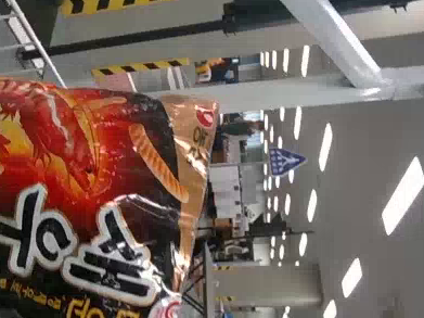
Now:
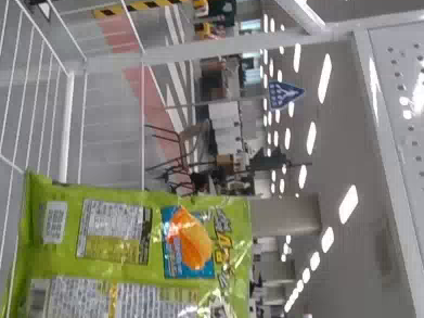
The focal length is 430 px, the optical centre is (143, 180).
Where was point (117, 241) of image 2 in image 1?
out of view
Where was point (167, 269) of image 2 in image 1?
out of view
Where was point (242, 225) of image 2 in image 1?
out of view
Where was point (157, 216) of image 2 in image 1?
out of view
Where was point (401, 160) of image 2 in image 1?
out of view
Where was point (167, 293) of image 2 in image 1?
out of view
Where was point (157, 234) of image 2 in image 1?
out of view
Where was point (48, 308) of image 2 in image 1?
out of view
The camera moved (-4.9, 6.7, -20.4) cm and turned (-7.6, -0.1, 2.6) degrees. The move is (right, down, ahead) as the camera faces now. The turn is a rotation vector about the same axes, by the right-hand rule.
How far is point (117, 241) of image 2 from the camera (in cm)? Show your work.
Match in image 1: out of view, so can't triangulate
Depth ≈ 38.3 cm
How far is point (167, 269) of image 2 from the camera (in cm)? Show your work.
Match in image 1: out of view, so can't triangulate
Depth ≈ 38.2 cm
